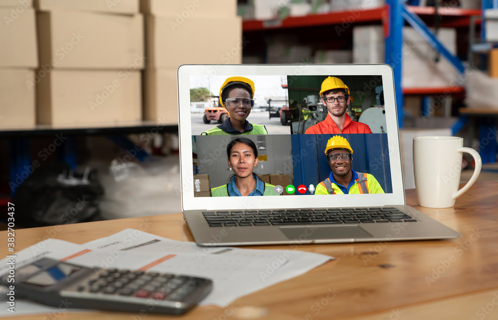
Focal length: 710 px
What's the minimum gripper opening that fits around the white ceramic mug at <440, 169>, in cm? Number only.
10
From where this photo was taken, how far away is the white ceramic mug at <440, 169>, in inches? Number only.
38
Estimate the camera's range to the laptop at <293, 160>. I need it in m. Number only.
0.94
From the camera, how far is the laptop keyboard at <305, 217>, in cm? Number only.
87
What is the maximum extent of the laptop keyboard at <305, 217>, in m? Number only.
0.26
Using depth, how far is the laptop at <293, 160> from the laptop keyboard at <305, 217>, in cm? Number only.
10
